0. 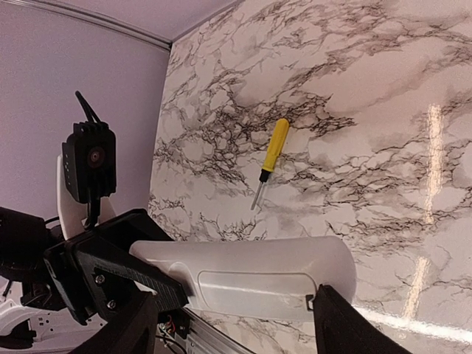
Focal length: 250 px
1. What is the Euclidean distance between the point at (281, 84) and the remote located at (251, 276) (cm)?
35.0 cm
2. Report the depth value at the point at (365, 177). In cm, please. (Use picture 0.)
28.2 cm
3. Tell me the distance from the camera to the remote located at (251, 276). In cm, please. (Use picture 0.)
11.0 cm
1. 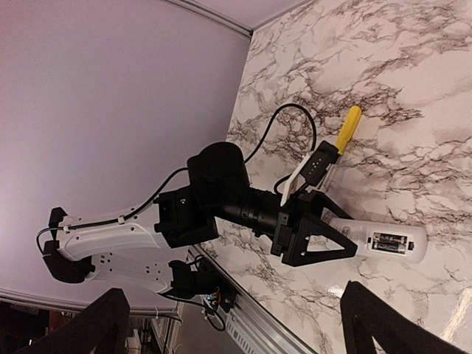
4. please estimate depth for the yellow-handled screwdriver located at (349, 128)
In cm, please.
36.0 cm
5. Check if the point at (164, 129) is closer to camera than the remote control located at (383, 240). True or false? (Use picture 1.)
false
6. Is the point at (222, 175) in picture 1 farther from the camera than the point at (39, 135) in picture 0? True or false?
false
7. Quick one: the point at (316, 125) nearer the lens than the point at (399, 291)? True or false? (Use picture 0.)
false
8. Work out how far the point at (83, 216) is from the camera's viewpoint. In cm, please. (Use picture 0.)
17.2 cm
